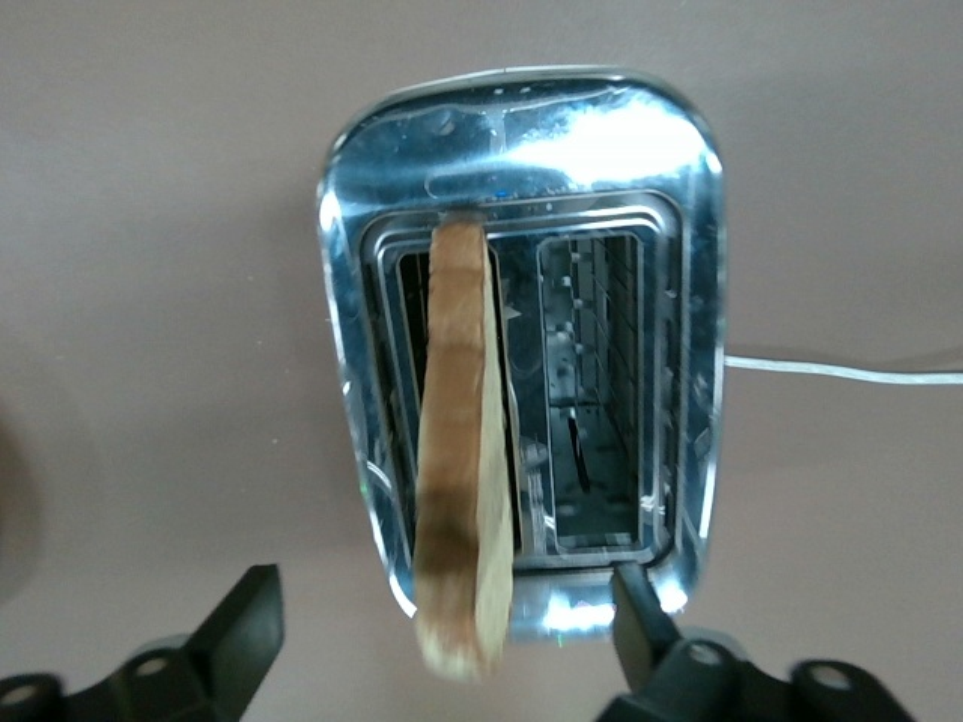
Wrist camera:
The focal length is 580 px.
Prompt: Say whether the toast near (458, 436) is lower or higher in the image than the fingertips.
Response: higher

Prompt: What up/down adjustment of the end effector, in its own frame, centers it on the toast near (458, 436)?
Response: up 3.5 cm

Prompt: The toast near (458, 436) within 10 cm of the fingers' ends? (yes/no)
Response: yes

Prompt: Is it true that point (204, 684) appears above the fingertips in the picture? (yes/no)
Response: no

